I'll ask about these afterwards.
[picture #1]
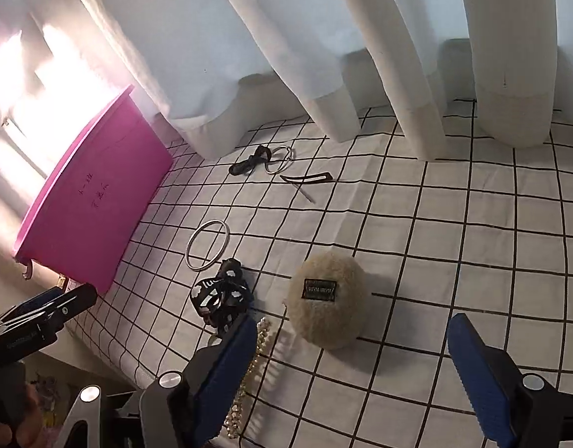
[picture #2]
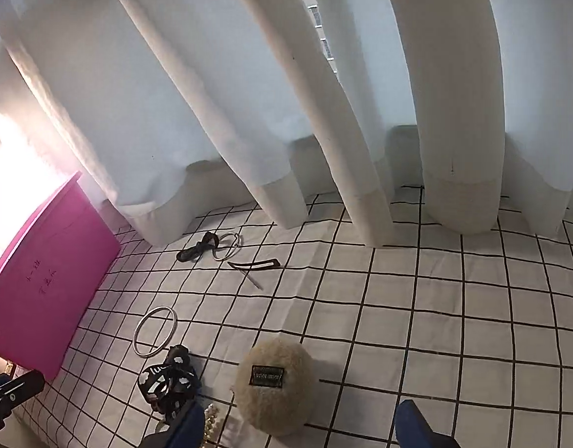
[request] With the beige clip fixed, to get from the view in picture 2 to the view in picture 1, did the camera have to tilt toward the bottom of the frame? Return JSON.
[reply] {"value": "yes"}
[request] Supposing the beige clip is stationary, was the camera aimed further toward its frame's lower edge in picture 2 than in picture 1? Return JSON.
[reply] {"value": "no"}
